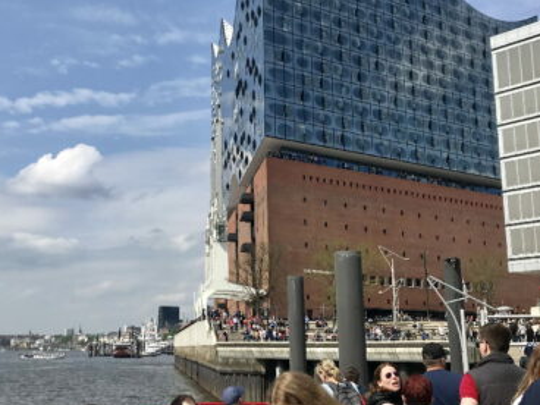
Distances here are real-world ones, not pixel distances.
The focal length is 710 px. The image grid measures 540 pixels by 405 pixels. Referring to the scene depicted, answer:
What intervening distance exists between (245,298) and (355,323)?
181ft

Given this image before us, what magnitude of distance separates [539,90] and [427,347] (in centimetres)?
5322

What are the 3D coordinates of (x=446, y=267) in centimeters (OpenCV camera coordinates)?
(538, 200, 2243)

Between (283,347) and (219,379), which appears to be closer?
(283,347)

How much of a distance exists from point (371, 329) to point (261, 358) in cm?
1404

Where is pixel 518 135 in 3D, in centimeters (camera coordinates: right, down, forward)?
(1933, -522, 5763)

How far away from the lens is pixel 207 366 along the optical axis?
2302 inches

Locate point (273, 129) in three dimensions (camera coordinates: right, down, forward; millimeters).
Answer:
(326, -7795, 76884)

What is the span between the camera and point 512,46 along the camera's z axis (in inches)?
2304

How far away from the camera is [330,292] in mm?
77702

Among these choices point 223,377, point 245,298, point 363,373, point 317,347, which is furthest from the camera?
point 245,298

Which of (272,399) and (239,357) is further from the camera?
(239,357)

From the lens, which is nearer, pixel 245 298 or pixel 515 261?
pixel 515 261

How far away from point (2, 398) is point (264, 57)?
46397 millimetres

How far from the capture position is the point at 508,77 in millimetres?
58469

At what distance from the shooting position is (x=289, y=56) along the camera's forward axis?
79934 millimetres

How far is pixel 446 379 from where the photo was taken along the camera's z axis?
613 centimetres

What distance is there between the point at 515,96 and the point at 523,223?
10087 mm

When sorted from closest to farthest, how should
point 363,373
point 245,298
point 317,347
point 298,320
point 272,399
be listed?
point 272,399
point 363,373
point 298,320
point 317,347
point 245,298

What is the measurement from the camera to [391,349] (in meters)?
36.2

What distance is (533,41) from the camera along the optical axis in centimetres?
5726

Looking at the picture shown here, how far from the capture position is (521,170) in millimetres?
57151

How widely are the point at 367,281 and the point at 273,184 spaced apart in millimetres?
15188
